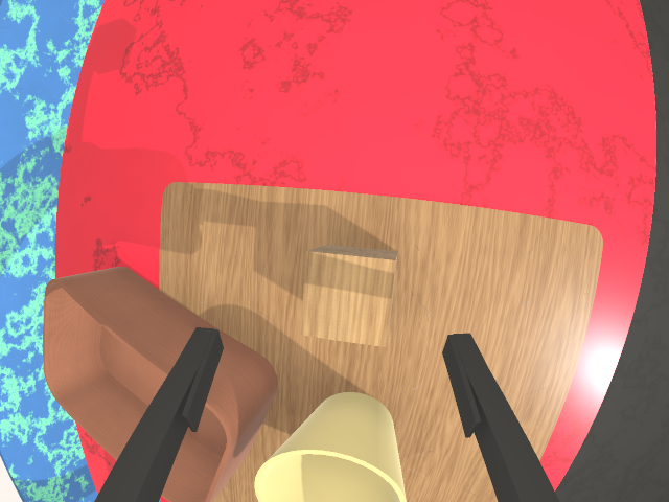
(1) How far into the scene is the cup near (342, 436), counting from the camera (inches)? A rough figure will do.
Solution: About 6 inches.
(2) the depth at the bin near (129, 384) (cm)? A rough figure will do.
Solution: About 28 centimetres.
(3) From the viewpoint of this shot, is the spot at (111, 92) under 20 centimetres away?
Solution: no
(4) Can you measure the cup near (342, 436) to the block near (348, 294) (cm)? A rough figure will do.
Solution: Roughly 8 centimetres in a straight line.
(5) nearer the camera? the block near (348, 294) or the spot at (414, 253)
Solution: The block near (348, 294) is closer.
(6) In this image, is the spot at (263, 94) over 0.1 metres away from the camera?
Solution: yes
